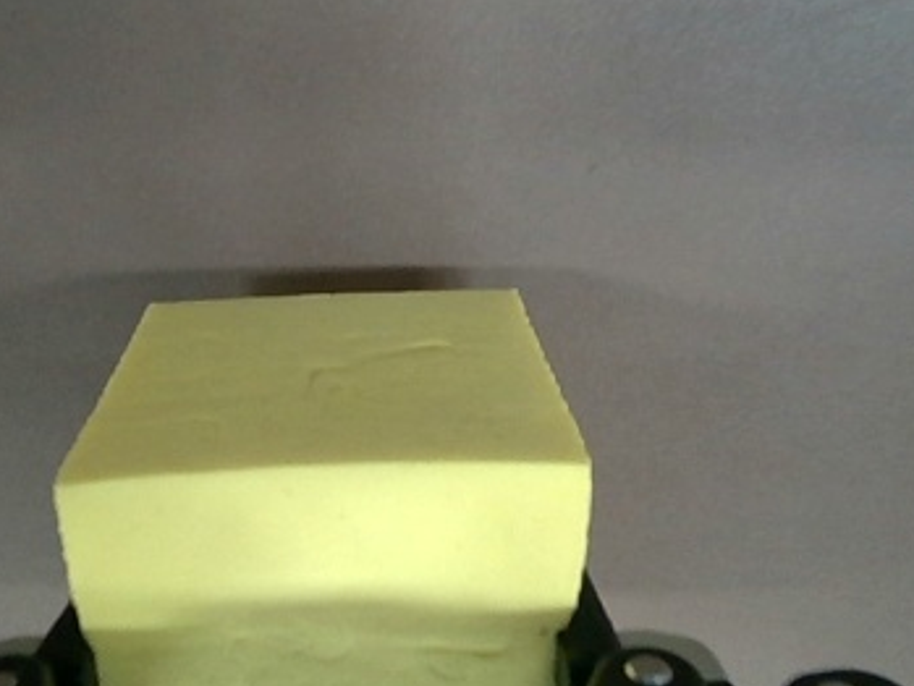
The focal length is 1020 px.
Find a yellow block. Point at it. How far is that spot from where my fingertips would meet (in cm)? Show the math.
Where the fingertips would meet: pixel (343, 572), depth ≈ 16.4 cm
Yellow block: pixel (326, 493), depth ≈ 11.5 cm
Ahead = object depth − fingertip depth = 11.5 − 16.4 = -4.9 cm
Right of the fingertips ≈ 0.1 cm
Down from the fingertips ≈ -2.7 cm
Straight-line distance = √(ahead² + right² + down²) = √((-4.9)² + 0.1² + (-2.7)²) = 5.6 cm
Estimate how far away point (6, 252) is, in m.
0.195
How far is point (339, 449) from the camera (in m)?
0.119
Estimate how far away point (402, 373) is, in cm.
14.0
